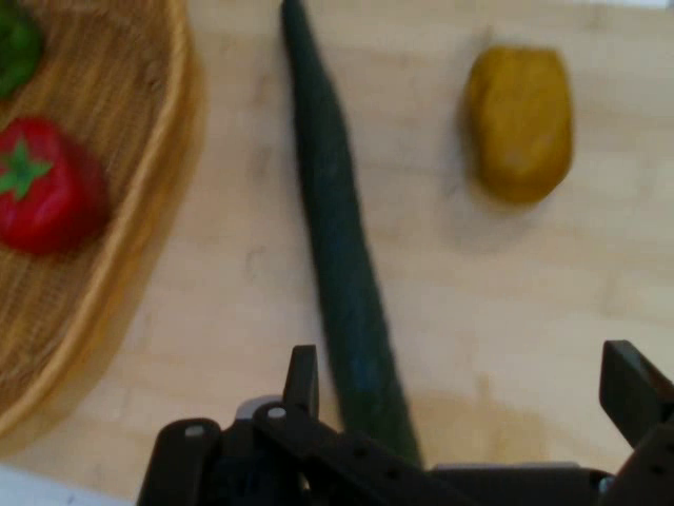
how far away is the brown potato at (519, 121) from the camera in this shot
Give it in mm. 350 mm
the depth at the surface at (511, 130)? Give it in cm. 35.0 cm
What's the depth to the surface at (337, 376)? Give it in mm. 373 mm
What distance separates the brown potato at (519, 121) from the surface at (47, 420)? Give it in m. 0.359 m
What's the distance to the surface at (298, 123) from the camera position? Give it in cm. 41.0 cm
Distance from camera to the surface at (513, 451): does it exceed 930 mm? no
